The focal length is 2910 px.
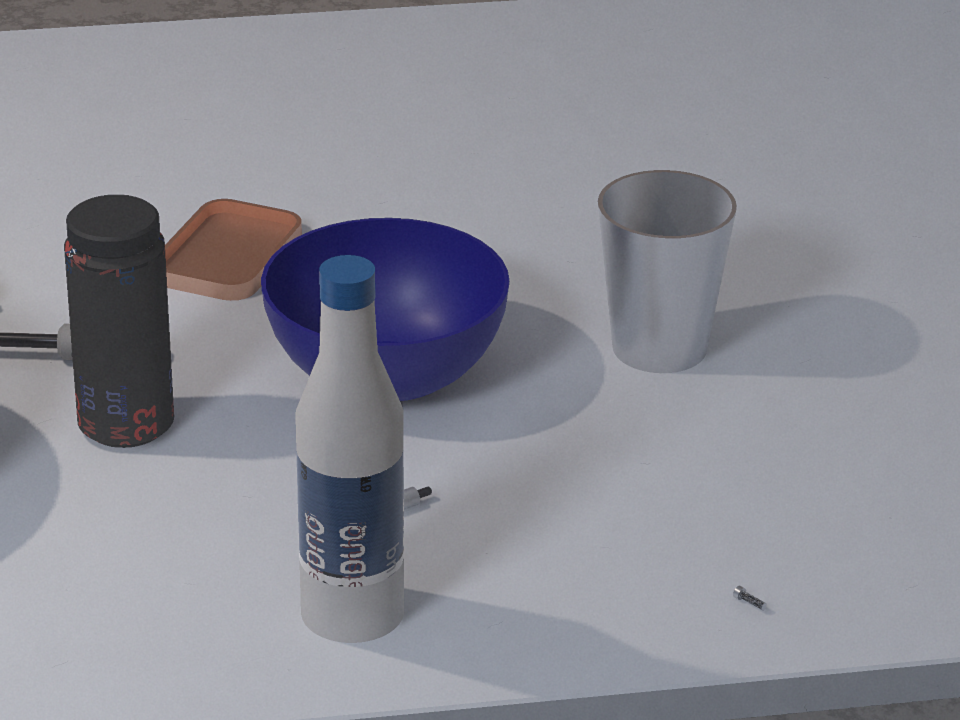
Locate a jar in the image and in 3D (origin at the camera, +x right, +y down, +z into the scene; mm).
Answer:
(119,320), at (-220, -24, 1772)

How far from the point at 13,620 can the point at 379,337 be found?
1.195 feet

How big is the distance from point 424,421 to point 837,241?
371 millimetres

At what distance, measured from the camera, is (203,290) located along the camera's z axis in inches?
78.04

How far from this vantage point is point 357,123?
7.211 feet

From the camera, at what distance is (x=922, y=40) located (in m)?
2.328

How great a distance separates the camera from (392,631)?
65.93 inches

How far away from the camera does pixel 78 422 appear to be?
1835 mm

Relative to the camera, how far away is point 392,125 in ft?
7.204

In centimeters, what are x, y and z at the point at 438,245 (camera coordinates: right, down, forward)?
(-2.8, -7.6, 193.3)

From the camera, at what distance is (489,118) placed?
2.207 metres

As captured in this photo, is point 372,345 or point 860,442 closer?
point 372,345

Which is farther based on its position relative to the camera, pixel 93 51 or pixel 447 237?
pixel 93 51

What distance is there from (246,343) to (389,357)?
161mm

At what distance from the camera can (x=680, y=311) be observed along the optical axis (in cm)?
187.7

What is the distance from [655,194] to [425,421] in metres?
0.220

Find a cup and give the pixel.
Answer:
[664, 265]

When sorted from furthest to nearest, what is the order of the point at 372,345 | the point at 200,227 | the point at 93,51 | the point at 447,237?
the point at 93,51 → the point at 200,227 → the point at 447,237 → the point at 372,345

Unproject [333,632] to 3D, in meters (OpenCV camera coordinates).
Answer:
(-0.084, 0.156, 1.663)
